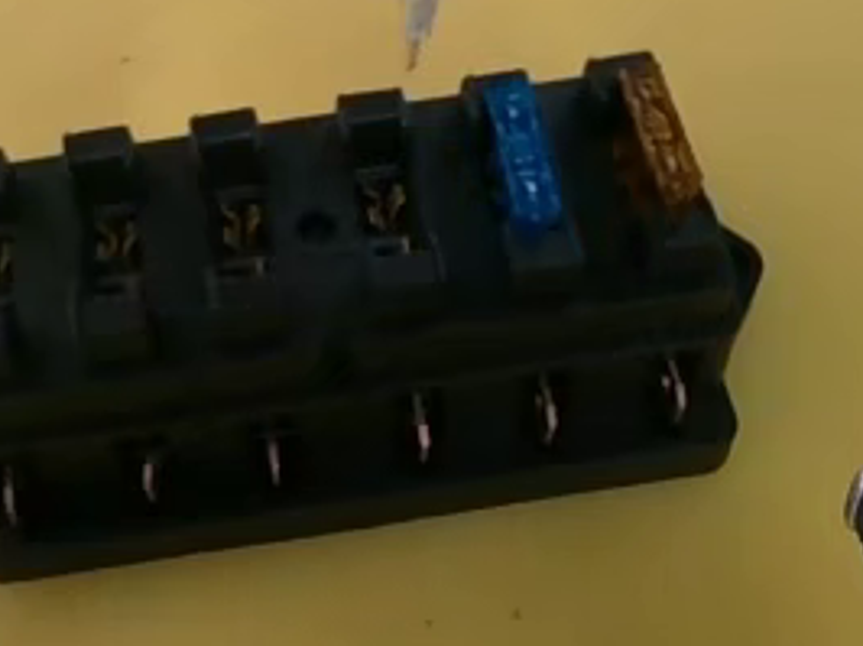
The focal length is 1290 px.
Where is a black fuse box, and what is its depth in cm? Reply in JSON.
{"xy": [231, 332], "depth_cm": 13.5}
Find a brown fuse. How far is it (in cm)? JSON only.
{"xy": [660, 167], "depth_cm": 13.9}
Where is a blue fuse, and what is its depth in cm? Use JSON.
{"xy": [530, 183], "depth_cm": 13.9}
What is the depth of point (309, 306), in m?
0.138
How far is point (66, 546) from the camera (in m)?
0.142
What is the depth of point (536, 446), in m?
0.144
